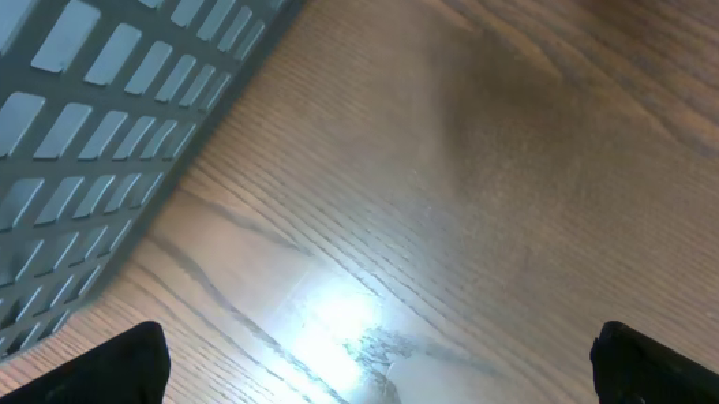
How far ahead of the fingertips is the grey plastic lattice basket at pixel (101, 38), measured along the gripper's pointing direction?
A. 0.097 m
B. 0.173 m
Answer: A
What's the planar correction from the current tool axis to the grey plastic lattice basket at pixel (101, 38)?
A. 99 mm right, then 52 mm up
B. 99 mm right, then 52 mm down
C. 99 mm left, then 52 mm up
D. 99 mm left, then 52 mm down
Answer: C
